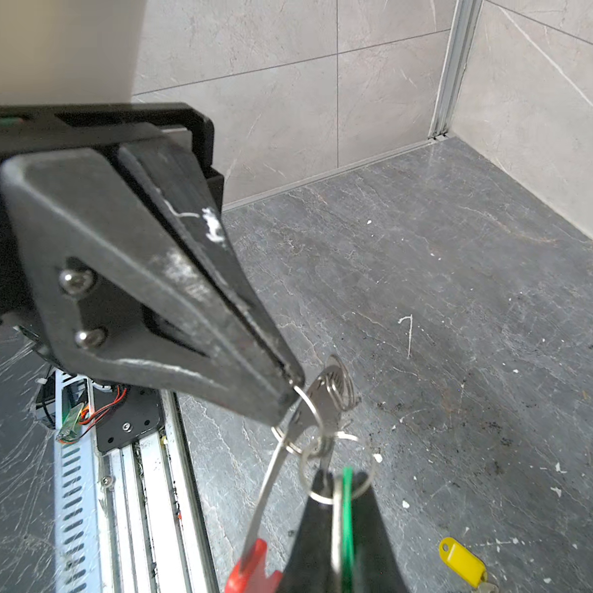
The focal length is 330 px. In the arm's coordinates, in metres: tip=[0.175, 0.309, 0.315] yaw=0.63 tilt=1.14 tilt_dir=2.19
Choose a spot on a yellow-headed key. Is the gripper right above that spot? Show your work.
Yellow-headed key: pixel (459, 559)
Going straight down, the gripper lands at: (341, 487)
Error right in the image ≈ 0.125 m
Error up in the image ≈ -0.006 m
Image right, in the arm's axes = (cos(yaw), sin(yaw)) = (cos(0.63), sin(0.63)) = (0.808, 0.589)
Image up, in the arm's axes = (-sin(yaw), cos(yaw)) = (-0.589, 0.808)
Move = error right × image right + error up × image up = 0.125 × (0.808, 0.589) + (-0.006) × (-0.589, 0.808) = (0.105, 0.069) m
Goal = tip + move = (0.175, 0.309) + (0.105, 0.069) = (0.280, 0.378) m
Distance to move = √(0.105² + 0.069²) = 0.126 m
Lined up (within 0.02 m)? 0.126 ≥ 0.02, so no
